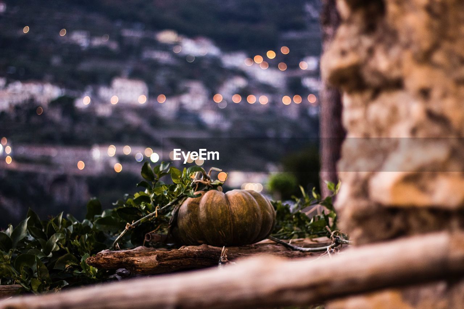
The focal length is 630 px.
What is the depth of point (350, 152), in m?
1.056
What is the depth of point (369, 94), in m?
1.041
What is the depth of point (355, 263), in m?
0.927
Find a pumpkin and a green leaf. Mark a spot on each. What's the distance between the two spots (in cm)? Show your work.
Pumpkin: at (223, 218), depth: about 155.0 cm
Green leaf: at (19, 233), depth: about 157.6 cm
Gap across the image: about 51.4 cm
Depth gap = 157.6 - 155.0 = 2.6 cm
Straight-line distance = sqrt(gap across the image^2 + depth gap^2) = sqrt(51.4^2 + 2.6^2) = 51.5 cm
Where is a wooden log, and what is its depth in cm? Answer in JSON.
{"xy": [188, 257], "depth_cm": 140.2}
